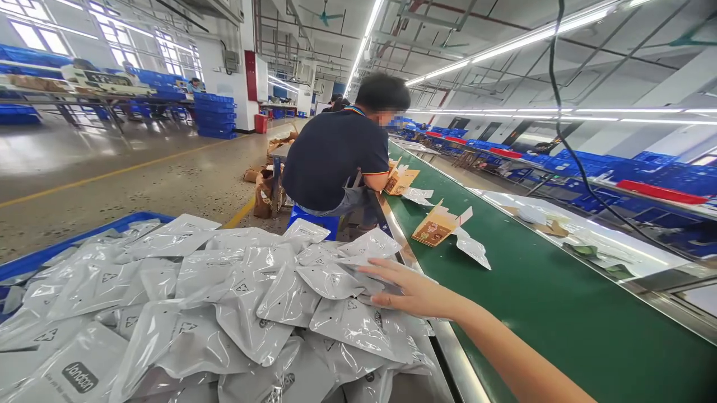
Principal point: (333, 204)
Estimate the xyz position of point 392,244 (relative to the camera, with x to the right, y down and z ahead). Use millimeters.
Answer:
(146, 132, 439)

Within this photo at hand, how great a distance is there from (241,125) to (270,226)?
4.37 m

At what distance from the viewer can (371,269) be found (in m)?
0.29

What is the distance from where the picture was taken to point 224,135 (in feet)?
12.91

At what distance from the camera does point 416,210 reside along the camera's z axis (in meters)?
0.77

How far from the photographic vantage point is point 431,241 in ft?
1.71

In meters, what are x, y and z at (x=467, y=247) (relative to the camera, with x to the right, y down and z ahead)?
(0.394, 0.168, 0.521)

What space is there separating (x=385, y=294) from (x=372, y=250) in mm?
194

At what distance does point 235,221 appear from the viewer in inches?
60.04

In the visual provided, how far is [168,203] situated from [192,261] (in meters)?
1.87

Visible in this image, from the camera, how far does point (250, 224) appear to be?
4.969 ft

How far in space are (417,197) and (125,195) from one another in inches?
98.14

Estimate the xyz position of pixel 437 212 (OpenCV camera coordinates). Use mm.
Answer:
(299, 34, 508)

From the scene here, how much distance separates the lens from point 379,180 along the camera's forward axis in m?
0.80

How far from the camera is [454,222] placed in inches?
18.93

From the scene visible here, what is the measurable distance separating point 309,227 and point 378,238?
0.613 ft

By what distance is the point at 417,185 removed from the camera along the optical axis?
112.8 cm
